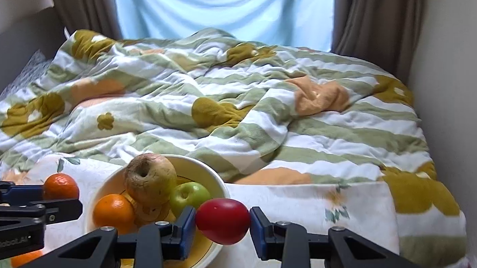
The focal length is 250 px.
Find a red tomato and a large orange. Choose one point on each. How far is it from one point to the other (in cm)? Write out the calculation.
Red tomato: pixel (223, 220), depth ≈ 12.7 cm
Large orange: pixel (113, 210), depth ≈ 28.5 cm
Gap across the image ≈ 13.9 cm
Depth gap = 28.5 − 12.7 = 15.8 cm
Distance = √(gap across the image² + depth gap²) = √(13.9² + 15.8²) = 21.0 cm
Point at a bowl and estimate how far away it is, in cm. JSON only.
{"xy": [190, 169], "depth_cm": 36.1}
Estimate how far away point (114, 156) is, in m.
0.697
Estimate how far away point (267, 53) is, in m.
1.027
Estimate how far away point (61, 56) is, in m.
0.975
